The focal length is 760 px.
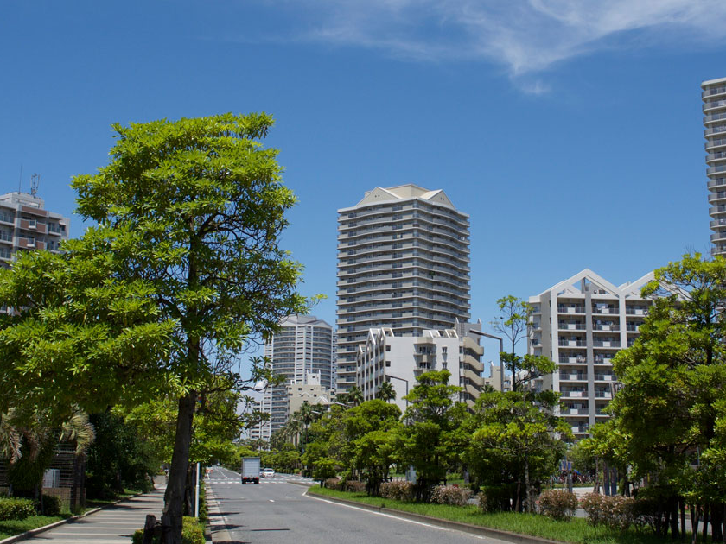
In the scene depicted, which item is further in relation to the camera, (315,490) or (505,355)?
(315,490)

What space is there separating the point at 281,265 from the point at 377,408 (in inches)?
1247

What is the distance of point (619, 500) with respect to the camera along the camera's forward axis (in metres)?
18.4

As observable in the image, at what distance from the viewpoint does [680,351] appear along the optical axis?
15.7m

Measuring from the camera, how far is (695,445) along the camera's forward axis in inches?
629

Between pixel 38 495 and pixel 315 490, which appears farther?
pixel 315 490

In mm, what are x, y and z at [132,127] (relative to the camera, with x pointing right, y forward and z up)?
(-4066, 13781, 2563)

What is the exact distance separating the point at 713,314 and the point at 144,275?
1186cm

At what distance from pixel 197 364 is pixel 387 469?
33.4m

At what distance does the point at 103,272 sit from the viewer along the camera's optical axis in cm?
1210

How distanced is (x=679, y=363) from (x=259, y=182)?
9.66 meters

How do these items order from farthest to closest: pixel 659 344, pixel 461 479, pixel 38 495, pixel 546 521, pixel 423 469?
pixel 461 479, pixel 423 469, pixel 38 495, pixel 546 521, pixel 659 344

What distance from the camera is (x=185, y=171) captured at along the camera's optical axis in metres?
12.9

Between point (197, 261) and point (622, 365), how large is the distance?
9.99 metres

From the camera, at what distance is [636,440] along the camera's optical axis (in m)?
15.9

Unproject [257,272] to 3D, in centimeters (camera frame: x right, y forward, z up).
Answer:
(-186, 1370, -1)

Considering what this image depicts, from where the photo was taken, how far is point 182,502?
1354 centimetres

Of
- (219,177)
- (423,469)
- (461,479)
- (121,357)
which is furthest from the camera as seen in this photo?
(461,479)

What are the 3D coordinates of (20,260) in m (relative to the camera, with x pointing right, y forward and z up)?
(-5.48, 12.58, 0.19)

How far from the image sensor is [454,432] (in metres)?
31.3

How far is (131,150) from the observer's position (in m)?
13.2

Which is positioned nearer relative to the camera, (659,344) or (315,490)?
(659,344)

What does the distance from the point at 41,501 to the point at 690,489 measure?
21099mm
